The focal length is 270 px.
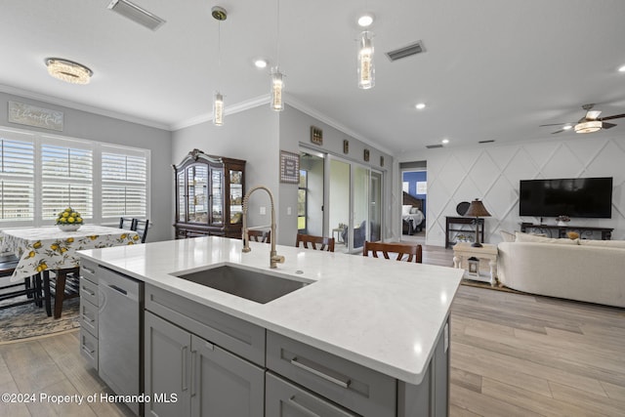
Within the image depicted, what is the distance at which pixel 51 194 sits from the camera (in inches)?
155

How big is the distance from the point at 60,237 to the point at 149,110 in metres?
2.56

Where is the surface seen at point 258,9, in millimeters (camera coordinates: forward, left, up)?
(2031, 411, 1510)

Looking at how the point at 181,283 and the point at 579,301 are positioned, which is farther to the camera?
the point at 579,301

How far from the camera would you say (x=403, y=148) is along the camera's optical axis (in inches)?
290

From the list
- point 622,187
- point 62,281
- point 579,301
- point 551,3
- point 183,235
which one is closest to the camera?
point 551,3

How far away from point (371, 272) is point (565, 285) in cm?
330

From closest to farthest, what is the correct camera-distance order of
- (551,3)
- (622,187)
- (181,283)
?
1. (181,283)
2. (551,3)
3. (622,187)

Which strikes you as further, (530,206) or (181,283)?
(530,206)

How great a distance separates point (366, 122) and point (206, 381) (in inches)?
186

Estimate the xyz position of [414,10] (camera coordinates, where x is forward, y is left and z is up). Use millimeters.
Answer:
(2035, -775, 1506)

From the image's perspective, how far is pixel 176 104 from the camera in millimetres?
4117

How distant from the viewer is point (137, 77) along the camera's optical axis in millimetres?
3207

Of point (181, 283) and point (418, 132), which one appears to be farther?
point (418, 132)

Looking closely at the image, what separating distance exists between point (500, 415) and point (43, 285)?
4.23 metres

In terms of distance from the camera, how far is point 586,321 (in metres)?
2.72

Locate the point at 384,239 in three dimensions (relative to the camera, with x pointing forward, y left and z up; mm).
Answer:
(7469, -2001, -871)

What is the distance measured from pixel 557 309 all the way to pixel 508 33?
2.95 m

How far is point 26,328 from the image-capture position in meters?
2.48

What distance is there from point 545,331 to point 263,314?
2963 mm

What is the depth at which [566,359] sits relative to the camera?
2.07m

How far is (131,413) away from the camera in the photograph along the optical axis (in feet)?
5.11

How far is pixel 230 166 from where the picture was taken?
3.82 metres
